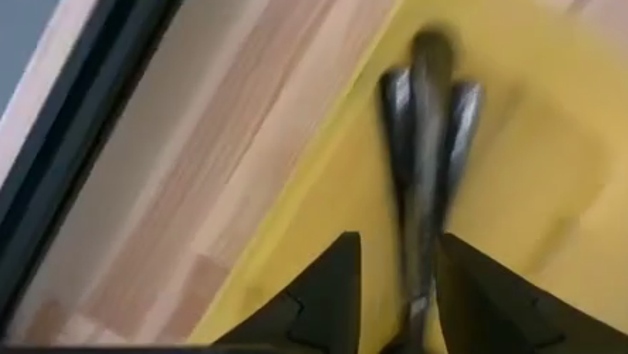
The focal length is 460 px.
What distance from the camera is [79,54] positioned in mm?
180

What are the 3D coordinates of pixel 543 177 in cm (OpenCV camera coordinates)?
(9.9, 0.0, 18.9)

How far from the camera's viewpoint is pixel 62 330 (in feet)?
0.724

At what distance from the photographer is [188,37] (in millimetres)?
191

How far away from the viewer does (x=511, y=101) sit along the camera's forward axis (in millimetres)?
185

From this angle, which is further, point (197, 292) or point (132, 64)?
point (197, 292)

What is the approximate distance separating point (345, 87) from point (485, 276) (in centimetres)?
12.5

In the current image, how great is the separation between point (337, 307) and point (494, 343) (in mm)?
26

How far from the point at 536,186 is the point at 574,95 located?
41 mm

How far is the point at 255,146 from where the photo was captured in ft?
0.647

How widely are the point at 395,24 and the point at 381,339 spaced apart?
0.455 ft

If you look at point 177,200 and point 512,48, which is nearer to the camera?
point 512,48

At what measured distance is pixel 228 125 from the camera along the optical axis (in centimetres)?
19.7

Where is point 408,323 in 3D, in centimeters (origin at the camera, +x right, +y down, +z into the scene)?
(4.2, 6.6, 20.3)

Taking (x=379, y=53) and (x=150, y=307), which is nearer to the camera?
(x=379, y=53)

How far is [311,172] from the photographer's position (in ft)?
0.647

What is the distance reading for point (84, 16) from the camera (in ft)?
0.585

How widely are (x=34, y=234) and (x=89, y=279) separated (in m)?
0.031

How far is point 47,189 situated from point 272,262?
9.5 cm

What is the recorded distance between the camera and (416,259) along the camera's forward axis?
0.191m

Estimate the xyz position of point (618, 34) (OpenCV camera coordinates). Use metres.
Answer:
(0.126, -0.059, 0.176)
